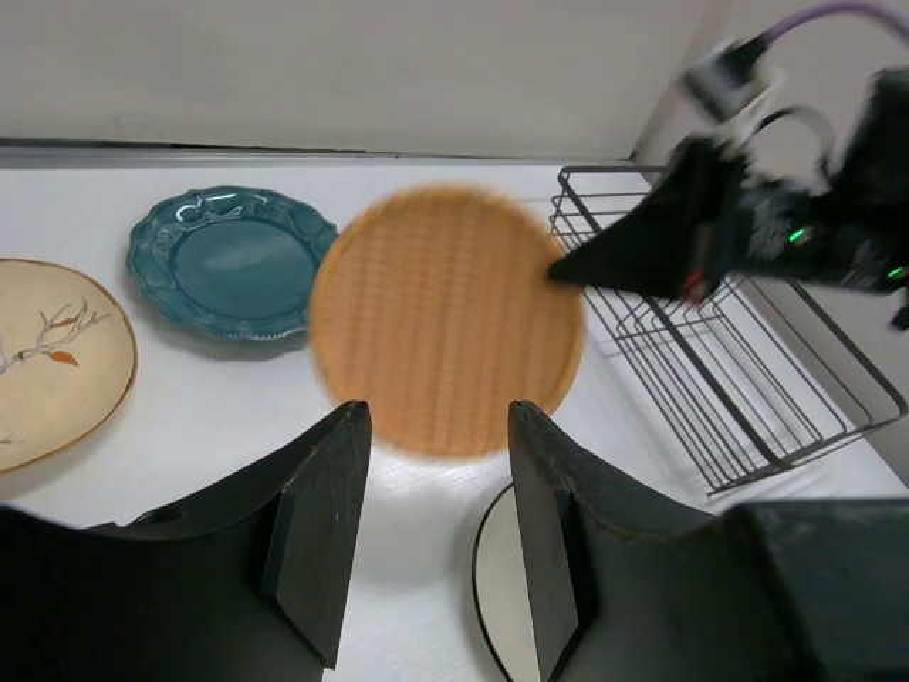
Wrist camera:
**Hooking the dark teal scalloped plate at x=225, y=256 and towing it rightward across the picture would take it which way, away from the centre or toward the centre?**
Toward the centre.

**Should a centred tool travel towards or away from the right side of the frame to grab the dark teal scalloped plate at x=225, y=256?**
Away from.

